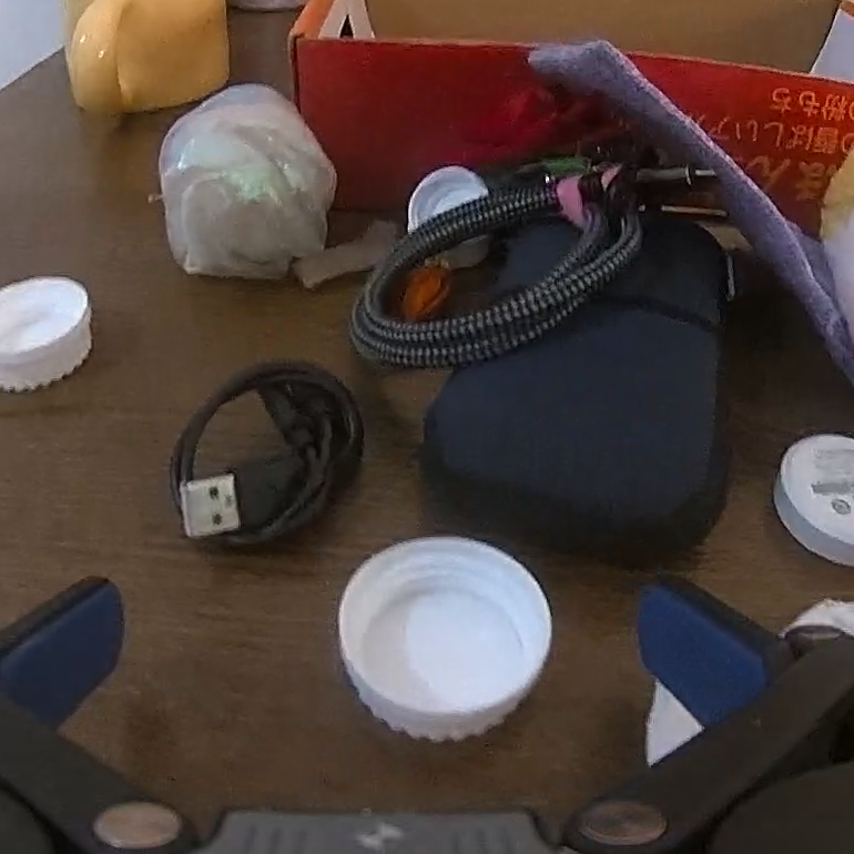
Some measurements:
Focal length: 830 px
If the small white lid near (27, 333) and the wrapped ball were accidentally swapped, on which side of the small white lid near (27, 333) would the wrapped ball then be, right or left?
left
For a person standing where the camera is and facing the same way, which hand, left or right, is nearer to the dark pouch?
right
Sweeping the dark pouch closer to the round white disc: fingers go on which side of the dark pouch, left or right, in the camera view?
left
Which way, left or right in the camera view, would the yellow mug need to slide to close the horizontal gap with the large white lid near (445, 653)?
right
After applying np.flipud to the image, which would appear higher, the dark pouch or the large white lid near (445, 653)?
the large white lid
If this photo were cropped to just its left half, would most of the small white lid near (27, 333) survive the crop?
yes
